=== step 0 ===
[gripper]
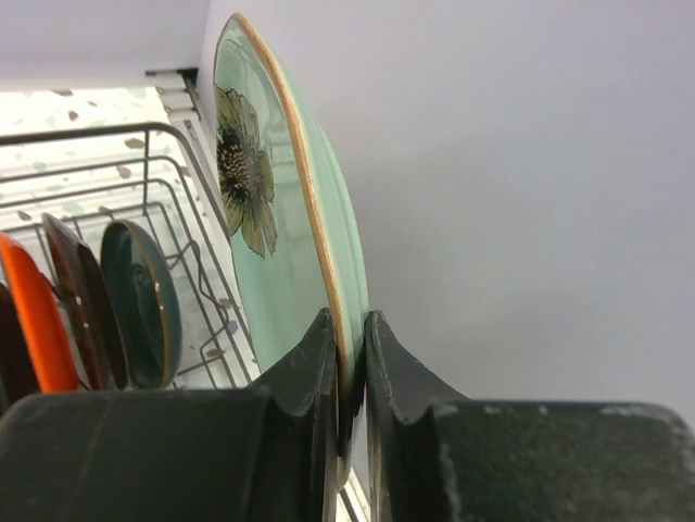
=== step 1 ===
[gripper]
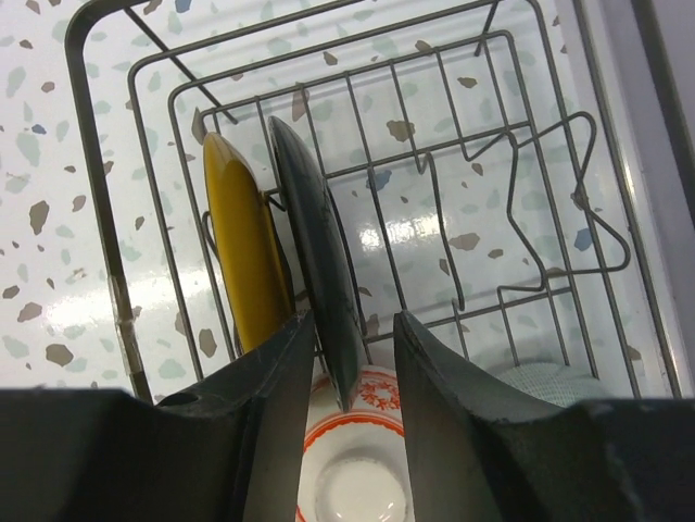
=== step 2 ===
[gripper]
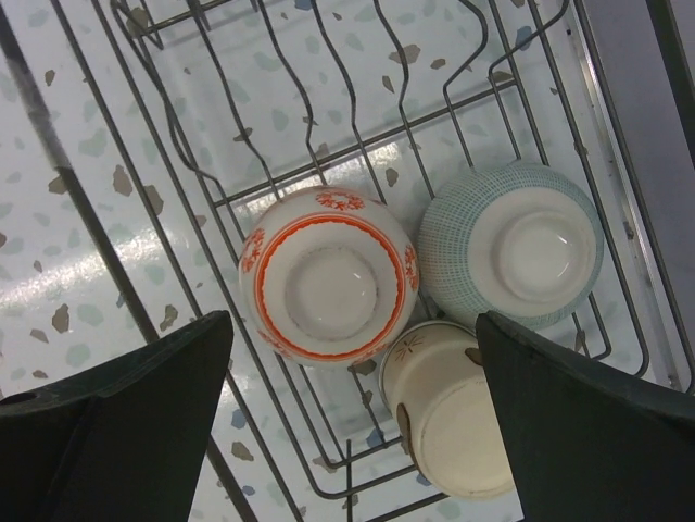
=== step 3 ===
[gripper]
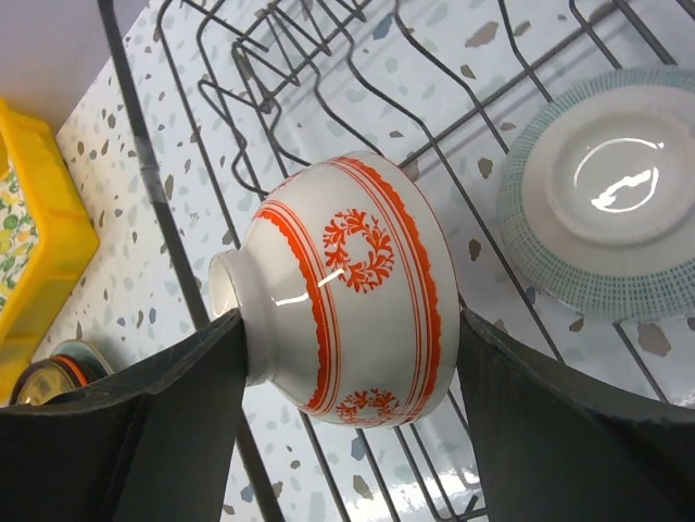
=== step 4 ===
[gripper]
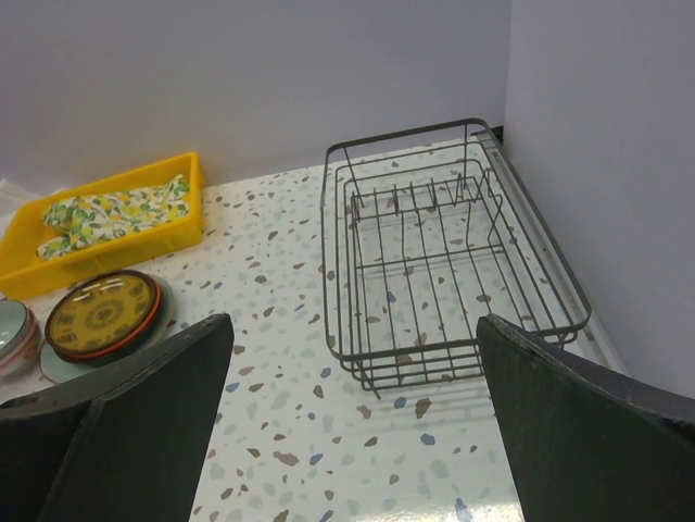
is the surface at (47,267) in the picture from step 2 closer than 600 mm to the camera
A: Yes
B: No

A

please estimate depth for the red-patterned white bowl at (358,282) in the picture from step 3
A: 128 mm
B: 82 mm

A

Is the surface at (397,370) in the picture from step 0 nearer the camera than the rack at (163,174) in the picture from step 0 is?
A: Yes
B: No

A

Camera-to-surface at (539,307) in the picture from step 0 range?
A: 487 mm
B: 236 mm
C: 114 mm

B

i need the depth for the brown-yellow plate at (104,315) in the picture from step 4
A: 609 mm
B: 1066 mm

A

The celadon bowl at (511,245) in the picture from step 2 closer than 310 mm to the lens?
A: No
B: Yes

B

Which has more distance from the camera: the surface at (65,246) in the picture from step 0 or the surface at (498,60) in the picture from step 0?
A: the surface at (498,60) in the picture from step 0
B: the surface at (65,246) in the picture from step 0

B

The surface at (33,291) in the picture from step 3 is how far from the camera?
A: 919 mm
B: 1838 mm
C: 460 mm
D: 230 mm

C

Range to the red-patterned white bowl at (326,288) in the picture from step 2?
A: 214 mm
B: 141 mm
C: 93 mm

A

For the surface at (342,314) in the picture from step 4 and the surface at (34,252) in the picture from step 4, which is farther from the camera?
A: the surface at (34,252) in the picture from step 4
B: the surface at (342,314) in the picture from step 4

A

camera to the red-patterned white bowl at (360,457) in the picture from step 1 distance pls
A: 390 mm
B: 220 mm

B

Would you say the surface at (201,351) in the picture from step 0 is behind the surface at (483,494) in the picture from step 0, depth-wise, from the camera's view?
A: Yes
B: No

A

